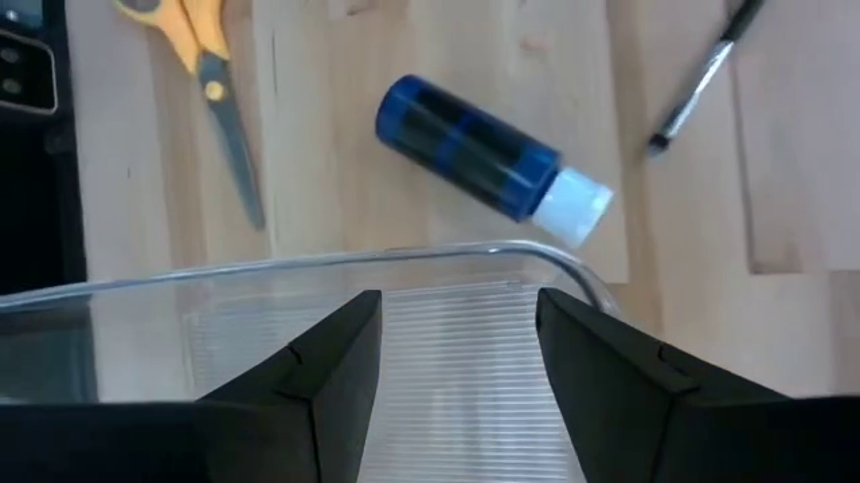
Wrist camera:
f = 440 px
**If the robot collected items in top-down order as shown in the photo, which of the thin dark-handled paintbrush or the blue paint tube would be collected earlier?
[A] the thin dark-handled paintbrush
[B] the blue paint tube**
[A]

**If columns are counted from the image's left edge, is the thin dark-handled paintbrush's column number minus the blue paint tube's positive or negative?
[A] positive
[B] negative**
[A]

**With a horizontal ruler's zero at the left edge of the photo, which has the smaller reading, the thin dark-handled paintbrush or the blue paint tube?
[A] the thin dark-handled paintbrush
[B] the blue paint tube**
[B]

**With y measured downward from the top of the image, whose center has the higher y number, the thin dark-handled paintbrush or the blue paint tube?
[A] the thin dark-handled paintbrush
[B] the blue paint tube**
[B]

